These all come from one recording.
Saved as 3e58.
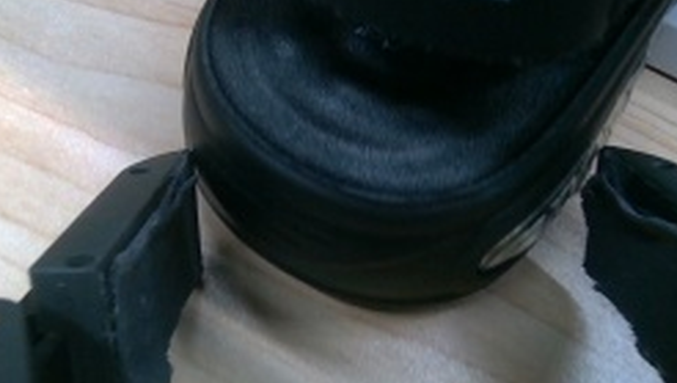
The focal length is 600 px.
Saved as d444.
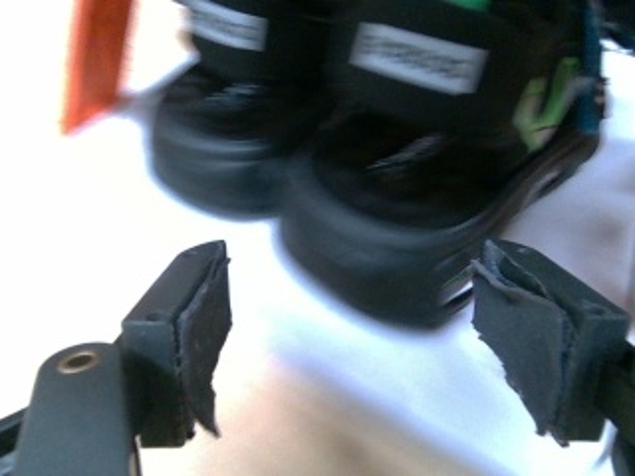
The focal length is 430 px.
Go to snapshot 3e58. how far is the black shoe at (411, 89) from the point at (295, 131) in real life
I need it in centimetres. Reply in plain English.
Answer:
The actual distance between the point at (295, 131) and the black shoe at (411, 89) is close to 1.5 centimeters.
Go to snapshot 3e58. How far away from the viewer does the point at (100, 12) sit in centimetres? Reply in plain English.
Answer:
From the lens, the point at (100, 12) is about 13.1 centimeters away.
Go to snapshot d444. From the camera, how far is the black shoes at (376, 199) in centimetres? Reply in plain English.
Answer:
Relative to the camera, the black shoes at (376, 199) sit at a depth of 12.8 centimeters.
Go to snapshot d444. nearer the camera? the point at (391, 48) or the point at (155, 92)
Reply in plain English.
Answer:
Of the two, the point at (391, 48) and the point at (155, 92), the one nearest the camera is the point at (391, 48).
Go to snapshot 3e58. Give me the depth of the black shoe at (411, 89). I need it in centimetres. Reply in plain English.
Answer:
The range from the camera to the black shoe at (411, 89) is 7.3 centimeters.
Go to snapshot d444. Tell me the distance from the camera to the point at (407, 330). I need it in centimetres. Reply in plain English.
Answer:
The distance between the camera and the point at (407, 330) comes out to 14.1 centimeters.
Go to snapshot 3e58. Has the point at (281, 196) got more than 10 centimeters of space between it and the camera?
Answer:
Nope
